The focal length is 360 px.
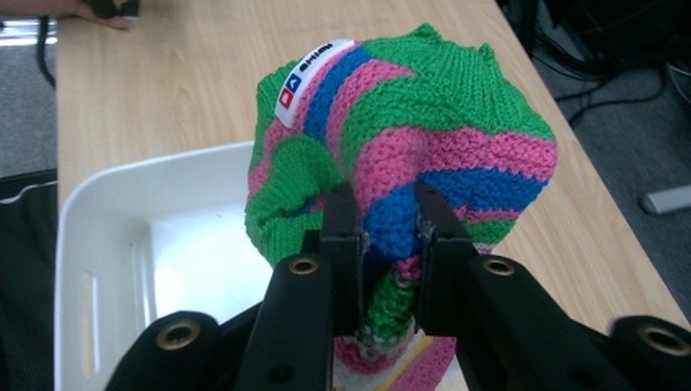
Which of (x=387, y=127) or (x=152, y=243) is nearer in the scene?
(x=387, y=127)

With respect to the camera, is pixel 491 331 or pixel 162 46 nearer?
pixel 491 331

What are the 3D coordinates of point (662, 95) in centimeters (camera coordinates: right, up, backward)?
(133.7, 42.1, -148.2)

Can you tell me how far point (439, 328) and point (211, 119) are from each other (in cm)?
37.1

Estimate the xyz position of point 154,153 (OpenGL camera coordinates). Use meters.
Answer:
(-0.198, 0.043, -0.365)

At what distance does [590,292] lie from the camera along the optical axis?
0.389m

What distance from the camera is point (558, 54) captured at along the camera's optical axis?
4.703 ft

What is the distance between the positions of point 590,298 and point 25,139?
1368 millimetres

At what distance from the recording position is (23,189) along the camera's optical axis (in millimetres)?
388

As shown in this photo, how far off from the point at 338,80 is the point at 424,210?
0.162ft

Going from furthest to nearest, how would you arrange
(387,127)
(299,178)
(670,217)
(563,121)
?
1. (670,217)
2. (563,121)
3. (299,178)
4. (387,127)

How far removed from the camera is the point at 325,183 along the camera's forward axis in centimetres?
11.8

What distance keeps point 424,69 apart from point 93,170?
36.7 centimetres

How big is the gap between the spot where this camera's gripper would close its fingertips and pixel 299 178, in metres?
0.032

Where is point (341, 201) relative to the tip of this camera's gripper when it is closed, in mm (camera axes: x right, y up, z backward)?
(-10, 5, 22)

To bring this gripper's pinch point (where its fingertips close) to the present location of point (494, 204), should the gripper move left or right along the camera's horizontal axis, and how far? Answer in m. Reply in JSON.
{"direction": "right", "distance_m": 0.034}

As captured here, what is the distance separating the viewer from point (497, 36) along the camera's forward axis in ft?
1.723

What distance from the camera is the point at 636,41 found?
1399mm

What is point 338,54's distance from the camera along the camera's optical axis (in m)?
0.118

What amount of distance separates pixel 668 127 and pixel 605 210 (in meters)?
1.407

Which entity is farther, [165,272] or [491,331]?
[165,272]

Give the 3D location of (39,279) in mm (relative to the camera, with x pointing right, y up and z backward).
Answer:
(-283, -78, -326)

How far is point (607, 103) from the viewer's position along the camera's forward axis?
1.411m

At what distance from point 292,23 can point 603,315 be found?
50.8 centimetres

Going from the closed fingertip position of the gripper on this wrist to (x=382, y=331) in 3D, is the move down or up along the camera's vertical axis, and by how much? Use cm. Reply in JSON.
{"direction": "down", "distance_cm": 2.7}

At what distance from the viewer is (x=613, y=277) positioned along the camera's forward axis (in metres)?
0.401

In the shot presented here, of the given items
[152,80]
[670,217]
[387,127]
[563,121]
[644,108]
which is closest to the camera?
[387,127]
